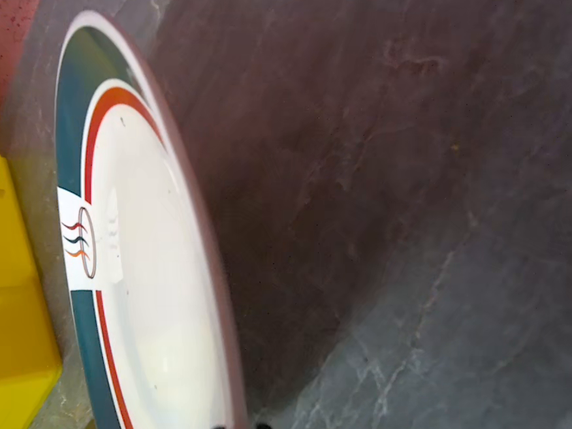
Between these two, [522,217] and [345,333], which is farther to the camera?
[345,333]

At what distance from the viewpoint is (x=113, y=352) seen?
189 millimetres

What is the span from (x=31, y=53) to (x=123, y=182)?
285mm

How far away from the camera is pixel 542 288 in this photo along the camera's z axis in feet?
0.42

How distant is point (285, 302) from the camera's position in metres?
0.18

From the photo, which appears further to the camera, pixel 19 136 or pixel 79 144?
pixel 19 136

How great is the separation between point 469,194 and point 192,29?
0.16 metres

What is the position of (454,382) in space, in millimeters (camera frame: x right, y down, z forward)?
(49, 47, 140)

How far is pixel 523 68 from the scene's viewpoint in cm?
13.4

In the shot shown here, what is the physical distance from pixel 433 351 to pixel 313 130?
86mm

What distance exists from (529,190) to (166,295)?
11.3 centimetres

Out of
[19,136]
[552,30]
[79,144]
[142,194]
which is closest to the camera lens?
[552,30]

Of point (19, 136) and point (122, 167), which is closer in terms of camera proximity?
point (122, 167)

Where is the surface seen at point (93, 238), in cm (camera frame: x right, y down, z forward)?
(-8.9, 1.0, 19.1)

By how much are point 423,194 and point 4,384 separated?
25.9 cm

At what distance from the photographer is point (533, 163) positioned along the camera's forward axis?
0.13 meters

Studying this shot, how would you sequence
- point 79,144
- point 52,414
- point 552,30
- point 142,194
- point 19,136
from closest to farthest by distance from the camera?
1. point 552,30
2. point 142,194
3. point 79,144
4. point 52,414
5. point 19,136

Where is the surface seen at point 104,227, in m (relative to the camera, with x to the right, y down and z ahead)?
(-0.080, 0.005, 0.184)

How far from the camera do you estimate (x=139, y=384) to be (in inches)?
6.75

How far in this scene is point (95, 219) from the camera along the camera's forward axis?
18.8 cm

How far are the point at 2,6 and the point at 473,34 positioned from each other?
0.41 meters

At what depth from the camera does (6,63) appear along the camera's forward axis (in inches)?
16.19

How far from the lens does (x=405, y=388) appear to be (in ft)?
0.49
